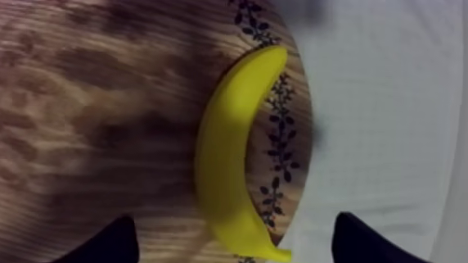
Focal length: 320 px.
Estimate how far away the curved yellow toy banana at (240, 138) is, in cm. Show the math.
True span ≈ 12.6 cm
Edges: (239, 61), (243, 255)
Span in the image = sqrt((243 - 239)^2 + (255 - 61)^2) = 194 px
Distance from the camera = focal length * true span / span in the image = 320 * 12.6 / 194 = 20.8 cm
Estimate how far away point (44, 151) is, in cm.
18.1
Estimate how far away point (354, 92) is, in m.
0.242
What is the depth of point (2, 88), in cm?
16.2
